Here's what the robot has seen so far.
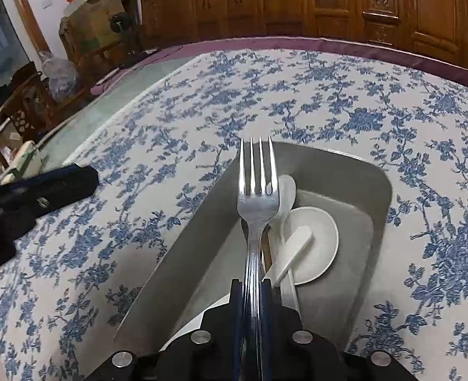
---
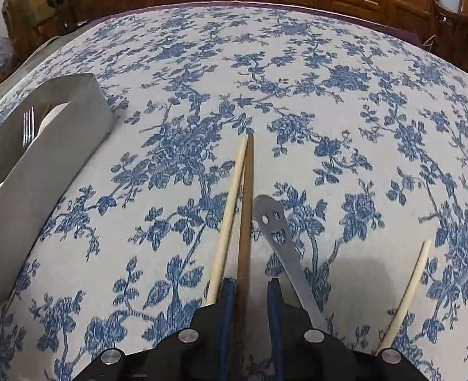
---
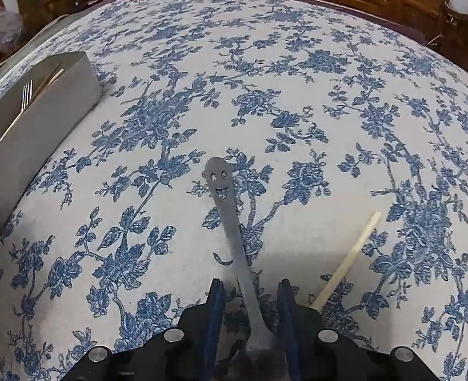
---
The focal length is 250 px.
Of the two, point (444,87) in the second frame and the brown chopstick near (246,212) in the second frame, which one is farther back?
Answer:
point (444,87) in the second frame
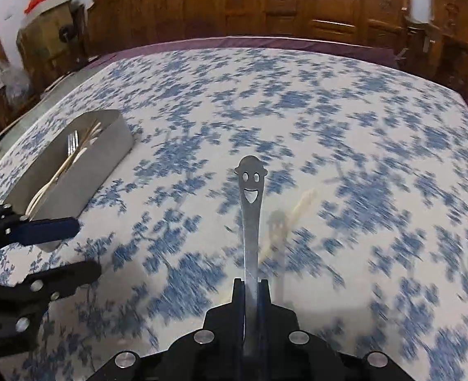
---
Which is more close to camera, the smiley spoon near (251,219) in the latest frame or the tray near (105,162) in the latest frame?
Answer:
the smiley spoon
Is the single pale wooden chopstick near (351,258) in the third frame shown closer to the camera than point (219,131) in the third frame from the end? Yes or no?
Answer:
yes
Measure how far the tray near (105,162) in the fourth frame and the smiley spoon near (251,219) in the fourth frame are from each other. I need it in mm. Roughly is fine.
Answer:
around 243 millimeters
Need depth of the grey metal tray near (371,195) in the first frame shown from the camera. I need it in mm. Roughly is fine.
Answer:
around 179 millimeters
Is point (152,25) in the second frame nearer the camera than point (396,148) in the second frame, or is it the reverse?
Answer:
point (396,148) in the second frame
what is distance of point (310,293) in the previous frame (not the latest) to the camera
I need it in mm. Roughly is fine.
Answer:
around 122 millimeters
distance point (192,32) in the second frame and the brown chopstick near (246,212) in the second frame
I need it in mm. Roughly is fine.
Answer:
around 356 millimeters
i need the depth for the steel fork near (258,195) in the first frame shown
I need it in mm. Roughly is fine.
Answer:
around 163 millimeters
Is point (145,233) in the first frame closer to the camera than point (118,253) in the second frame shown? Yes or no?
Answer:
no
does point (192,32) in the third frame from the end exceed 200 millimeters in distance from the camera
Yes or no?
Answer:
yes
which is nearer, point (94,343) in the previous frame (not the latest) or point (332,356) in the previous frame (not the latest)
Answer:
point (332,356) in the previous frame (not the latest)
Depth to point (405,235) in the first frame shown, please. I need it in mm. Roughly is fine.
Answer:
around 175 millimeters
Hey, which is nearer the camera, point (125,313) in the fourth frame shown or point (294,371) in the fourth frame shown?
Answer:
point (294,371) in the fourth frame shown
